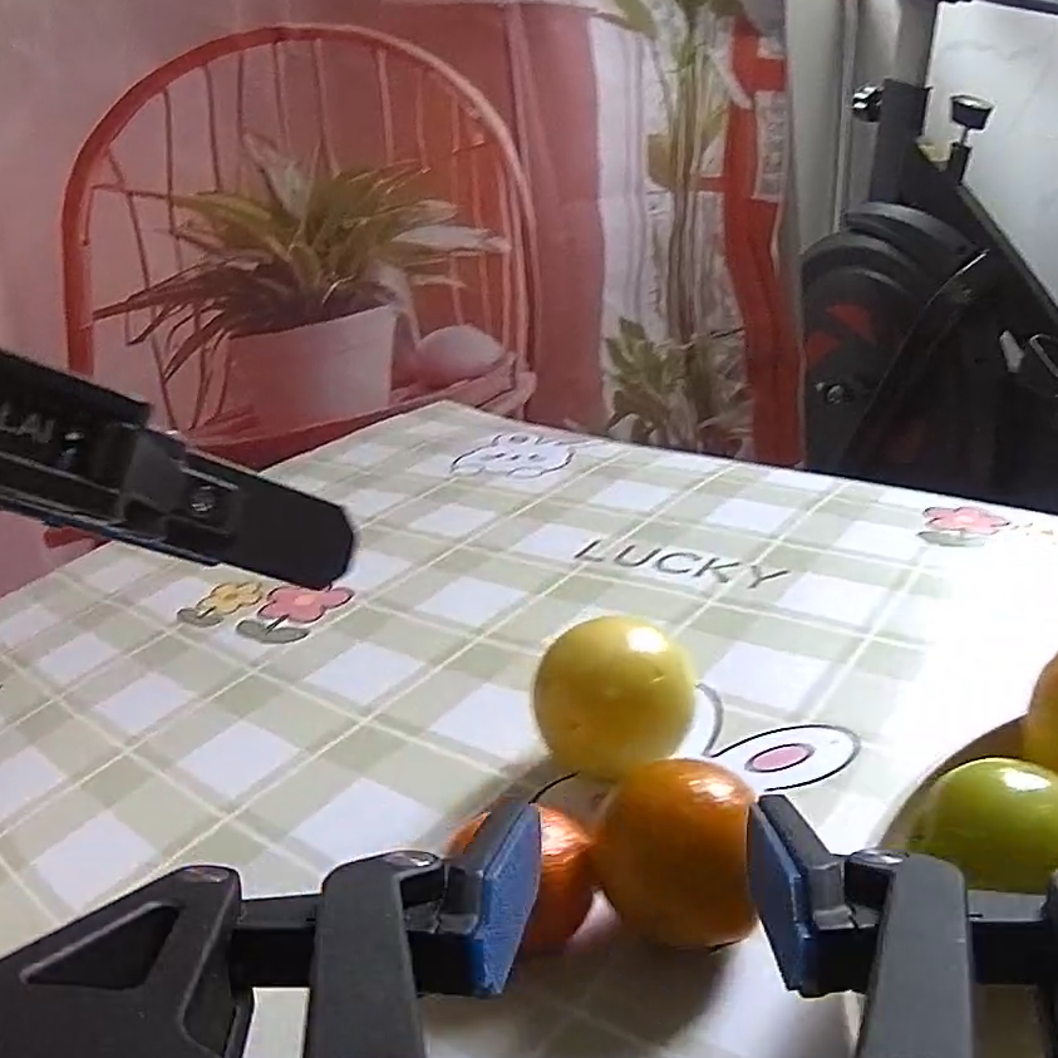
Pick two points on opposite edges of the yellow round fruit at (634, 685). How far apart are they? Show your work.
Actual size ≈ 4.6 cm
Edge pixels: (538, 731), (689, 660)
Size in pixels = √((689 − 538)² + (731 − 660)²) = 167 px
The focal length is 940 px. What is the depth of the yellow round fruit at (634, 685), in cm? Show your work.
Depth = focal length × actual size / size in pixels = 940 × 4.6 / 167 = 25.9 cm
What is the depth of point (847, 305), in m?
1.243
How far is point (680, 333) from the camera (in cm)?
105.9
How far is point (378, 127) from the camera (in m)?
0.677
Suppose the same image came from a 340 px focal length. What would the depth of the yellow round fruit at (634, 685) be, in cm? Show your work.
Depth = focal length × actual size / size in pixels = 340 × 4.6 / 167 = 9.4 cm
